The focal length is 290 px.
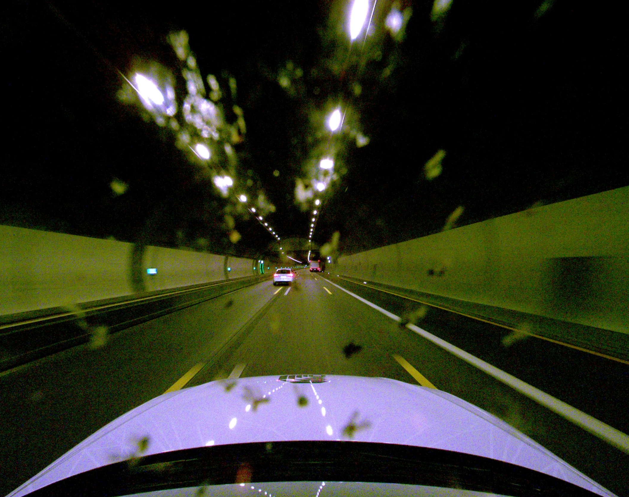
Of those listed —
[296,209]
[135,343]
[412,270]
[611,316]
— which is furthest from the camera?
[296,209]

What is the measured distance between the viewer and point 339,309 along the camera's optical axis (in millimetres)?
10258

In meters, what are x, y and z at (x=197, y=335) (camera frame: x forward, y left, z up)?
(6.18, 2.63, -1.92)

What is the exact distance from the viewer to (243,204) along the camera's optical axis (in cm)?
2621

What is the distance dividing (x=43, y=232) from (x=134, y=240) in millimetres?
5893

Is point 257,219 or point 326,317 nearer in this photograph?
point 326,317

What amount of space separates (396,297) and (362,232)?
47.6ft

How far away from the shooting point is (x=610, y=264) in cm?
669

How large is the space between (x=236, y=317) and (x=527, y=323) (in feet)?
25.3

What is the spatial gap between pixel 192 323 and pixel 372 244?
70.5ft

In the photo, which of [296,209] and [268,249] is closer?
[296,209]

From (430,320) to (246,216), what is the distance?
26172 millimetres

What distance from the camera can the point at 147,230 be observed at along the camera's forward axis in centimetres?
1720

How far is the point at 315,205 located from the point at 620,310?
81.3 feet

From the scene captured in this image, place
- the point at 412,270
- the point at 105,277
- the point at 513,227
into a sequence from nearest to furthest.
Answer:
1. the point at 513,227
2. the point at 105,277
3. the point at 412,270

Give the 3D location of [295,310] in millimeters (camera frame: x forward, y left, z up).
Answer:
(10051, 710, -2160)

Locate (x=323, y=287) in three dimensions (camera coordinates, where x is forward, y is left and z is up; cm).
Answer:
(2110, -61, -285)

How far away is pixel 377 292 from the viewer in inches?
659

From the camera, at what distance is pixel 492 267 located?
10.6 meters

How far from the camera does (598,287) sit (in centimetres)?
687

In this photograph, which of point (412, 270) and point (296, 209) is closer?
point (412, 270)

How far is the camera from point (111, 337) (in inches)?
237

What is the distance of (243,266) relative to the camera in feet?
157
